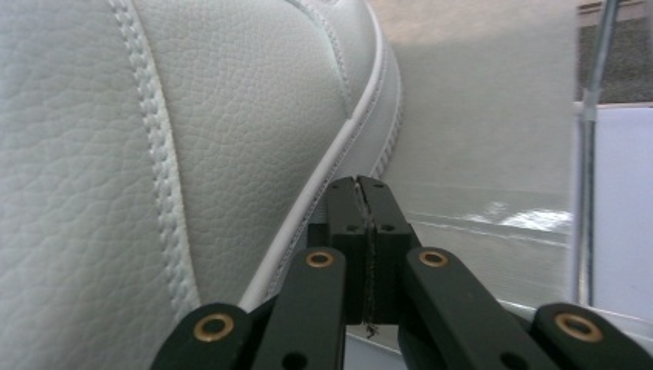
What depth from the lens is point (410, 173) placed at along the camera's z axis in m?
0.129

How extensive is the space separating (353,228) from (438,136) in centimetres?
7.5

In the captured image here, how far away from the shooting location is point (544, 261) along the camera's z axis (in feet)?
0.313

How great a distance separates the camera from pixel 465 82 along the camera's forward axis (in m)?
0.147

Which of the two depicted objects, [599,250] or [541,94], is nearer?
[541,94]

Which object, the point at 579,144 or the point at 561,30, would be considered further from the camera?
the point at 579,144

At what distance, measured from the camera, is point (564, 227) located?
0.323 feet

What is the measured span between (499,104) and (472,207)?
0.159ft

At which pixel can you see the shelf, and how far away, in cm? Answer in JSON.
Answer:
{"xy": [476, 154], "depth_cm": 12.3}

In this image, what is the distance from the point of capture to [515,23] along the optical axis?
0.156m

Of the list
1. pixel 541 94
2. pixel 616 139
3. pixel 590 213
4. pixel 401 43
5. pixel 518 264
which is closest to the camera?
pixel 518 264

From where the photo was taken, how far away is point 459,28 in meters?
0.171

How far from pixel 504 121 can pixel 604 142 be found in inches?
9.59

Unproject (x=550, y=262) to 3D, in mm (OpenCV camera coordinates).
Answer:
(64, 22, 95)

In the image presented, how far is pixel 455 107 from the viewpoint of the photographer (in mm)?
141

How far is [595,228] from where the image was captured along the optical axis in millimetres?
257

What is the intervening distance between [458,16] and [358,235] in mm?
157

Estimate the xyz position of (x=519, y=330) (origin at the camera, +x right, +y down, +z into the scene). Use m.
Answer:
(0.030, 0.022, 0.051)
